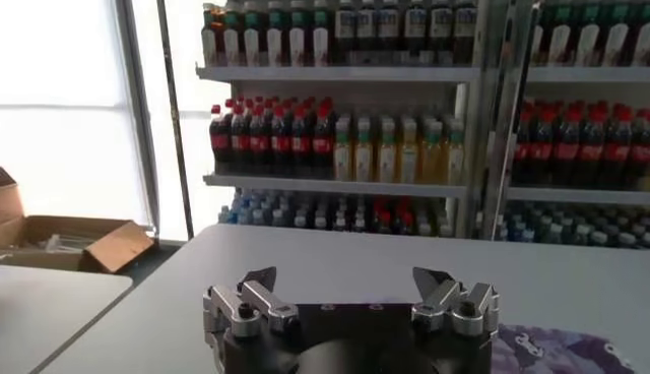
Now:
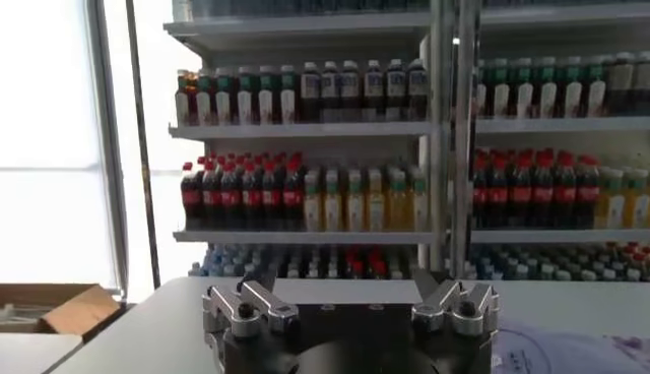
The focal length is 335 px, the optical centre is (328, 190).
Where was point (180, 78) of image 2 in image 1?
[206, 13]
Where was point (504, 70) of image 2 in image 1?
[567, 8]
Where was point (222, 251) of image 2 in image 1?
[250, 195]
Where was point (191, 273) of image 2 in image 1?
[221, 217]
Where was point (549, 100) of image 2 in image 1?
[617, 44]
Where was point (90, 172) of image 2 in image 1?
[117, 111]
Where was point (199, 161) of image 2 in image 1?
[227, 103]
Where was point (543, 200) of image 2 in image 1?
[591, 158]
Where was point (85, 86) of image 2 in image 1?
[108, 21]
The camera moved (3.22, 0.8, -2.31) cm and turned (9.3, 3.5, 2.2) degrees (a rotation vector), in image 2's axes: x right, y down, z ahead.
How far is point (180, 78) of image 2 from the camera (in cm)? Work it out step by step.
In image 1: (206, 13)
Lens distortion: small
With the camera's turn undone = (206, 13) rotated by (-9.3, -3.5, -2.2) degrees = (186, 79)
Shift in x = 186 - 180 = 6 px, too small to triangulate
Estimated depth: about 112.6 cm
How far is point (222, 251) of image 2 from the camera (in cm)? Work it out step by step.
In image 1: (250, 195)
Lens distortion: small
With the camera's turn undone = (250, 195) rotated by (-9.3, -3.5, -2.2) degrees = (228, 254)
Shift in x = 228 - 222 = 6 px, too small to triangulate
Estimated depth: about 138.2 cm
